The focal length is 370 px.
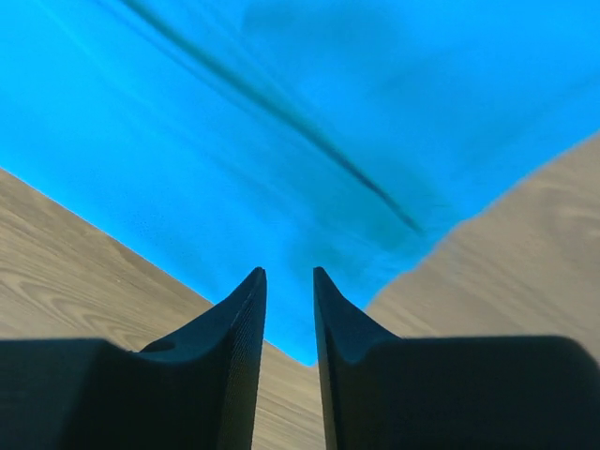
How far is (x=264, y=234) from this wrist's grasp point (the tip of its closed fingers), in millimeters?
38

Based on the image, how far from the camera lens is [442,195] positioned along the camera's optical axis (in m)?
0.162

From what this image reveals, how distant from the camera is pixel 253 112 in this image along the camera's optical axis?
150mm

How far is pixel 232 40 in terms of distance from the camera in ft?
0.447

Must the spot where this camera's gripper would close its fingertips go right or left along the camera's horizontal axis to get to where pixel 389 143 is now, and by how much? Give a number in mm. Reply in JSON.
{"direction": "right", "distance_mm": 41}

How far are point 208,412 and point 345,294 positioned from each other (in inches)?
5.11

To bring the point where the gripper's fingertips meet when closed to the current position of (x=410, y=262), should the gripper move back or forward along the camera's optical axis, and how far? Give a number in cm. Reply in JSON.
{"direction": "forward", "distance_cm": 3.4}

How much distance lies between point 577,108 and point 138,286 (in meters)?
0.223

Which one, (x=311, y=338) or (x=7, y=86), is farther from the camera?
(x=311, y=338)

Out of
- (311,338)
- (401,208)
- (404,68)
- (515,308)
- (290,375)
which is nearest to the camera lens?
(404,68)

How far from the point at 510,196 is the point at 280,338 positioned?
0.472 ft

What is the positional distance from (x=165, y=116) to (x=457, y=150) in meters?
0.122

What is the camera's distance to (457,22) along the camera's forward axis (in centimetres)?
12.6

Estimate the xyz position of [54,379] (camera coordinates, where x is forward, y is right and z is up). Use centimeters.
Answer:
(3.4, -2.3, -1.4)

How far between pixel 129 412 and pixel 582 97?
17.0 centimetres

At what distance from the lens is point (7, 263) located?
208mm

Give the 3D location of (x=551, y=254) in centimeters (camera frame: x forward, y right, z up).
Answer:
(17.3, 11.8, -1.3)

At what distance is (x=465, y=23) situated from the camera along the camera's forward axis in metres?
0.127

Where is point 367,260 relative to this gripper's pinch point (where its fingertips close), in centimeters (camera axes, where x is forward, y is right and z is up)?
(3.5, 3.8, 0.3)

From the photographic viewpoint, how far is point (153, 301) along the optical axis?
213 millimetres

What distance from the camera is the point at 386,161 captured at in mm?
156

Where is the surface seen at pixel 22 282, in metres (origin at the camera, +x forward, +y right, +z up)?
(0.215, -0.164, -0.032)

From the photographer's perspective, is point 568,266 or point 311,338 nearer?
point 568,266

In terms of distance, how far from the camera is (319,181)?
164mm

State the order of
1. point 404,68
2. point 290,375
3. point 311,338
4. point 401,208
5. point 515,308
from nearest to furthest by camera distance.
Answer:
point 404,68 < point 401,208 < point 515,308 < point 311,338 < point 290,375

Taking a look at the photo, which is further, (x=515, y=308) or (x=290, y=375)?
(x=290, y=375)

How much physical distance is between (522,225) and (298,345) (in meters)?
0.137
